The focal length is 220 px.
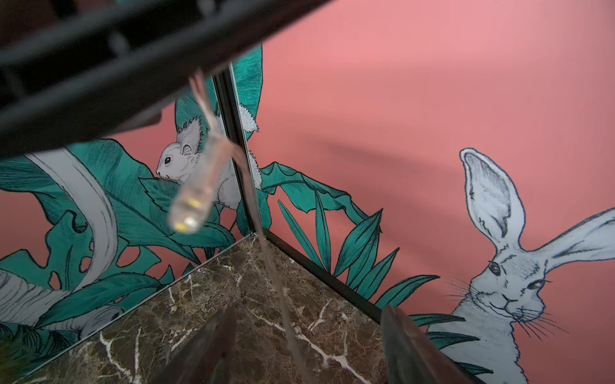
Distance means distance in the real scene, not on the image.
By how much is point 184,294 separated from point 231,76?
17.51 inches

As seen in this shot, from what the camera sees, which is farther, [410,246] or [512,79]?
[410,246]

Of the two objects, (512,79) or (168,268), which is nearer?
(512,79)

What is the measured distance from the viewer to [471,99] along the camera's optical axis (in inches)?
8.43

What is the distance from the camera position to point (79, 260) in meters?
0.39

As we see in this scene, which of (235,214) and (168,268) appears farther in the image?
(235,214)

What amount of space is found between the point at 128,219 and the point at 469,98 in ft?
1.89

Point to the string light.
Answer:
(191,205)

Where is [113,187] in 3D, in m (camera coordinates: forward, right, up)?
(0.396, -0.353, 0.017)

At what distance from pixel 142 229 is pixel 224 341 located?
482 mm

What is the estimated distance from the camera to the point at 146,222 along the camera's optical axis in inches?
17.88

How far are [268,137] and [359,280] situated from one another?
33.3cm

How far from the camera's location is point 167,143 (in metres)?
0.44

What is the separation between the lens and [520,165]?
20.7 cm

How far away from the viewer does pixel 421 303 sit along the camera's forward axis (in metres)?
0.34

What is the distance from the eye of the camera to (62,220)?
360 millimetres

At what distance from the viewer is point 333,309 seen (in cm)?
39.9

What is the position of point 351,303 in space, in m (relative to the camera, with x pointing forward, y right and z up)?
(0.419, 0.091, -0.192)
